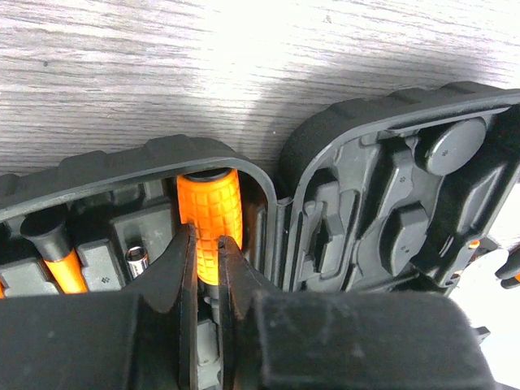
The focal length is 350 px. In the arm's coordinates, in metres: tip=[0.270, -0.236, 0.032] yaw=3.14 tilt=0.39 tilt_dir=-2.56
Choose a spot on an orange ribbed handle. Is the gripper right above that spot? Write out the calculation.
Orange ribbed handle: at (208, 199)
Spot straight below the gripper: (189, 197)
Gap right in the picture ≈ -0.001 m
Gap up in the picture ≈ 0.023 m
Picture right, in the arm's axes = (cos(yaw), sin(yaw)) = (cos(3.14), sin(3.14)) = (-1.000, 0.002)
Picture up, in the arm's axes = (-sin(yaw), cos(yaw)) = (-0.002, -1.000)
Move = gap right * picture right + gap up * picture up = -0.001 * (-1.000, 0.002) + 0.023 * (-0.002, -1.000) = (0.001, -0.023) m
Target = tip + move = (0.270, -0.236) + (0.001, -0.023) = (0.271, -0.259) m
Distance to move = sqrt(0.001^2 + (-0.023)^2) = 0.023 m
Lined up (within 0.02 m)? 0.023 >= 0.02, so no
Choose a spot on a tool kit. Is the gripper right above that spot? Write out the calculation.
Tool kit: at (368, 217)
Spot straight below the gripper: (189, 197)
Gap right in the picture ≈ 0.099 m
Gap up in the picture ≈ -0.026 m
Picture right, in the arm's axes = (cos(yaw), sin(yaw)) = (cos(3.14), sin(3.14)) = (-1.000, 0.002)
Picture up, in the arm's axes = (-sin(yaw), cos(yaw)) = (-0.002, -1.000)
Move = gap right * picture right + gap up * picture up = 0.099 * (-1.000, 0.002) + (-0.026) * (-0.002, -1.000) = (-0.099, 0.026) m
Target = tip + move = (0.270, -0.236) + (-0.099, 0.026) = (0.171, -0.210) m
Distance to move = sqrt((-0.099)^2 + 0.026^2) = 0.102 m
Lined up (within 0.02 m)? 0.102 >= 0.02, so no
